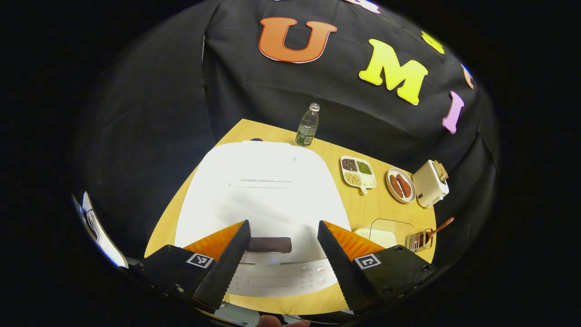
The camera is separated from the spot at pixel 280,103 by 22.1 in.
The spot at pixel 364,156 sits 22.9 in from the camera.
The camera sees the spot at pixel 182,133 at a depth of 20.4 in.
